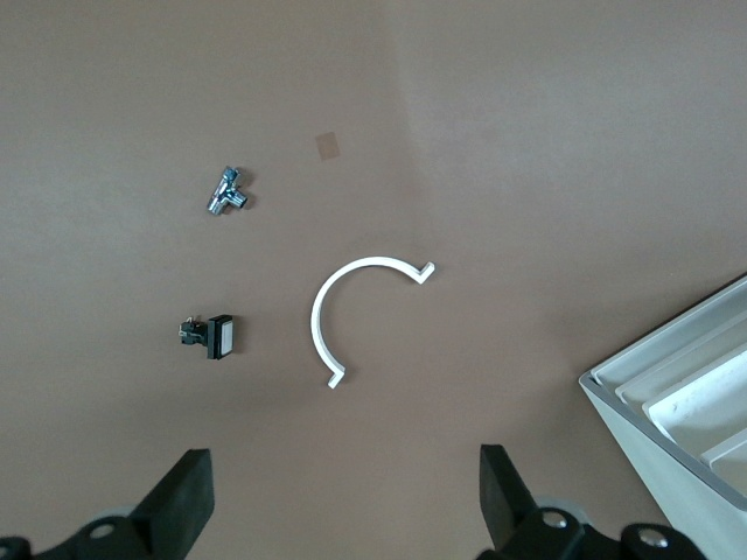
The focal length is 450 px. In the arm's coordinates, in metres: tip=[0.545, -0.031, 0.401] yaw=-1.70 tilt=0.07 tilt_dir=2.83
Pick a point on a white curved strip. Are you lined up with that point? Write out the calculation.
White curved strip: pixel (371, 261)
Where the gripper would land: (373, 283)
Error right in the image ≈ -0.001 m
Error up in the image ≈ 0.028 m
Image right, in the arm's axes = (cos(yaw), sin(yaw)) = (cos(-1.70), sin(-1.70)) = (-0.129, -0.992)
Image up, in the arm's axes = (-sin(yaw), cos(yaw)) = (0.992, -0.129)
Move = error right × image right + error up × image up = -0.001 × (-0.129, -0.992) + 0.028 × (0.992, -0.129) = (0.028, -0.003) m
Target = tip + move = (0.545, -0.031) + (0.028, -0.003) = (0.573, -0.034) m
Distance to move = √(0.028² + (-0.003)²) = 0.028 m
Lined up (within 0.02 m)? 0.028 ≥ 0.02, so no
